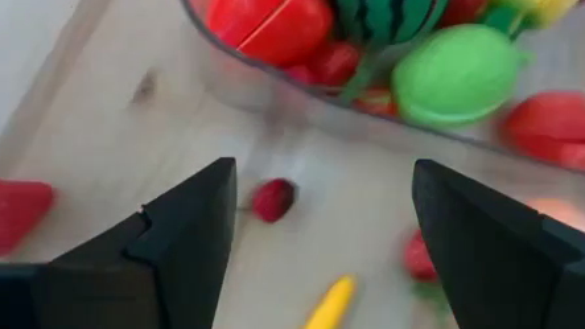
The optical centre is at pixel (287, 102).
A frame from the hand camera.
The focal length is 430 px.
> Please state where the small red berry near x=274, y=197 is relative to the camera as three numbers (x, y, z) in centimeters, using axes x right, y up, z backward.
[-0.6, -4.5, -20.2]
